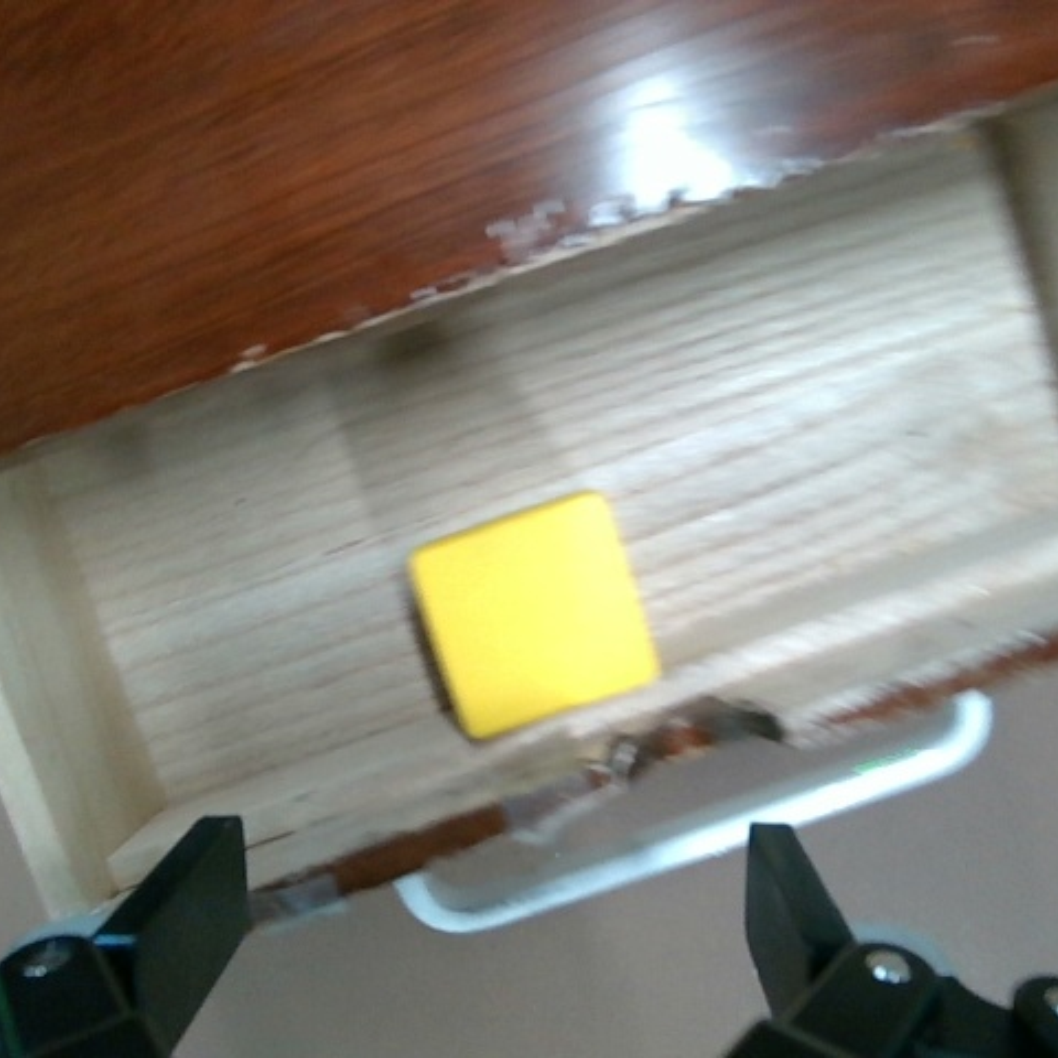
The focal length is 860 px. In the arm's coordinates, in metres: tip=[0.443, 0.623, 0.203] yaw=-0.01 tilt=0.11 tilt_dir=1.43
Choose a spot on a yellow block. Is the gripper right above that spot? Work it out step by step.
Yellow block: at (527, 596)
Spot straight below the gripper: (510, 792)
Error right in the picture ≈ 0.004 m
Error up in the picture ≈ 0.044 m
Picture right, in the arm's axes = (cos(yaw), sin(yaw)) = (cos(-0.01), sin(-0.01)) = (1.000, -0.010)
Picture up, in the arm's axes = (-sin(yaw), cos(yaw)) = (0.010, 1.000)
Move = error right * picture right + error up * picture up = 0.004 * (1.000, -0.010) + 0.044 * (0.010, 1.000) = (0.004, 0.044) m
Goal = tip + move = (0.443, 0.623) + (0.004, 0.044) = (0.447, 0.667) m
Length of the move = sqrt(0.004^2 + 0.044^2) = 0.044 m
Lined up (within 0.02 m)? 0.044 >= 0.02, so no
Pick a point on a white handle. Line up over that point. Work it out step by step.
White handle: at (823, 792)
Spot straight below the gripper: (510, 792)
Error right in the picture ≈ 0.081 m
Error up in the picture ≈ -0.011 m
Picture right, in the arm's axes = (cos(yaw), sin(yaw)) = (cos(-0.01), sin(-0.01)) = (1.000, -0.010)
Picture up, in the arm's axes = (-sin(yaw), cos(yaw)) = (0.010, 1.000)
Move = error right * picture right + error up * picture up = 0.081 * (1.000, -0.010) + (-0.011) * (0.010, 1.000) = (0.081, -0.012) m
Goal = tip + move = (0.443, 0.623) + (0.081, -0.012) = (0.524, 0.611) m
Length of the move = sqrt(0.081^2 + (-0.012)^2) = 0.082 m
Already lined up (within 0.02 m)? 0.082 >= 0.02, so no
